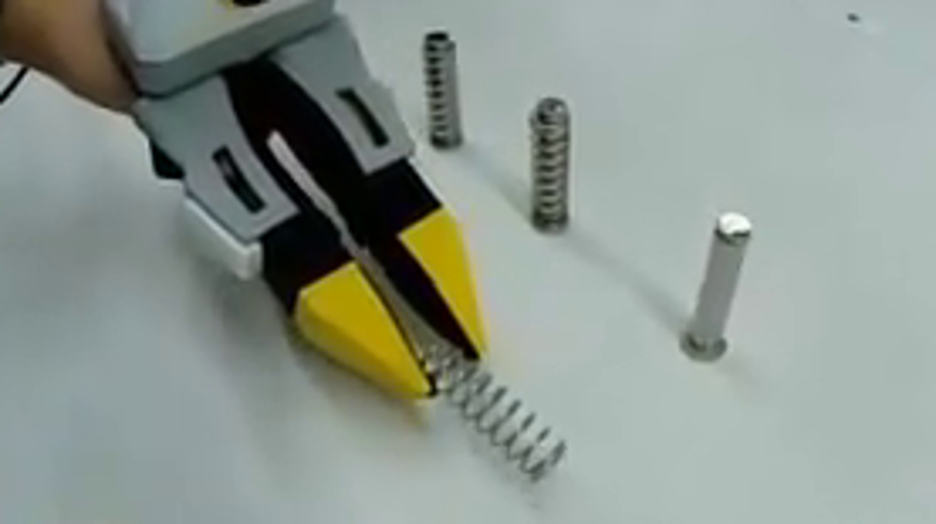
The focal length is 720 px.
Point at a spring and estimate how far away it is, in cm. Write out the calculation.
Pixel: (461, 380)
Opposite edges: (424, 349), (552, 465)
Size in the image = √((552 - 424)² + (465 - 349)²) = 173 px
Physical size ≈ 5.4 cm
Distance = focal length · physical size / size in the image = 720 · 5.4 / 173 = 22.5 cm
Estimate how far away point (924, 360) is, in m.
0.237
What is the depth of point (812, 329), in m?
0.253
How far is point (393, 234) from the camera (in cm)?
22.5
